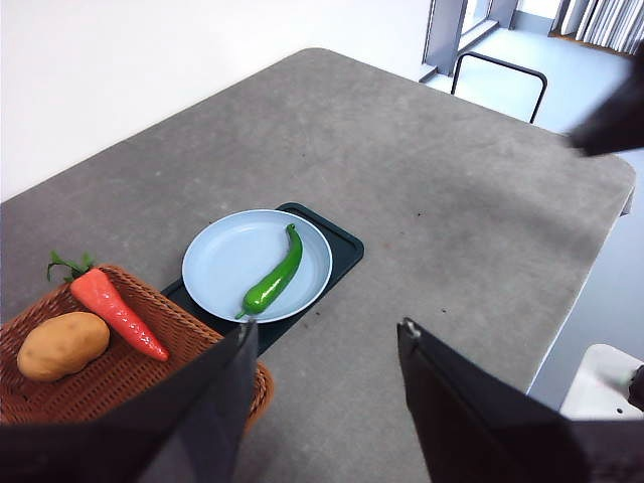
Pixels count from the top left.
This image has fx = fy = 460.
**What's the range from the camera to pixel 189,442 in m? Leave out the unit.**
0.083

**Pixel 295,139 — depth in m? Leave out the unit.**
0.870

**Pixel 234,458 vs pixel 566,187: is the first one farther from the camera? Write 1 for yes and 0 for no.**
0

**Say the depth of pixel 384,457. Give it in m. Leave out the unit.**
0.475

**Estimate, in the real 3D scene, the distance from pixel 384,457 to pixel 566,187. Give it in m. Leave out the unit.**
0.569

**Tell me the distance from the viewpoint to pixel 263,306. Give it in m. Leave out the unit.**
0.592

